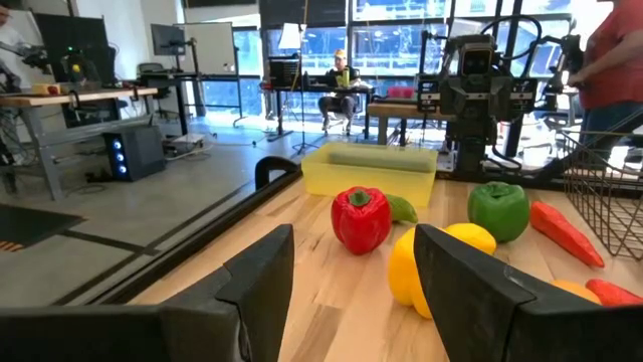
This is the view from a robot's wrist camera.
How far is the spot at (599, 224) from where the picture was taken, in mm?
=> 521 mm
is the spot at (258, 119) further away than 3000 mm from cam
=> yes
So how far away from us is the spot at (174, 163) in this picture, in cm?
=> 392.1 cm
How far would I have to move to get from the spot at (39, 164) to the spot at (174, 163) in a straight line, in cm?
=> 131.7 cm
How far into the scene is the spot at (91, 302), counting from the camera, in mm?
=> 337 mm
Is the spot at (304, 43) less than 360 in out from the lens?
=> yes
